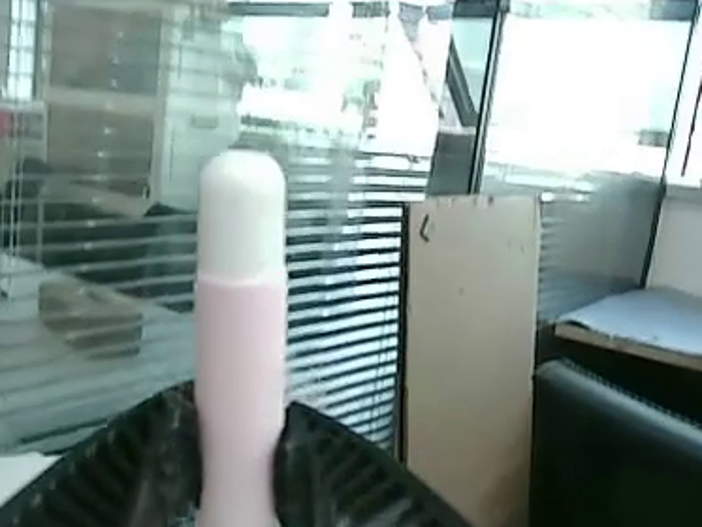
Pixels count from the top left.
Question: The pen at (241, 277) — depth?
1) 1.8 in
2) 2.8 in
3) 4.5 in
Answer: 3

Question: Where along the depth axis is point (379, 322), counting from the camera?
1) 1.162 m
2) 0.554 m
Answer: 1

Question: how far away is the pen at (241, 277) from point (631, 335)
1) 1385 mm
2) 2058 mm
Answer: 1

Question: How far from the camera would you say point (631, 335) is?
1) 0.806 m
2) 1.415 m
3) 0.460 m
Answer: 2

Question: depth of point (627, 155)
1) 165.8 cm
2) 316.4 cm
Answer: 1

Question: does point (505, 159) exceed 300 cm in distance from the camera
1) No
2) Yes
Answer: 1

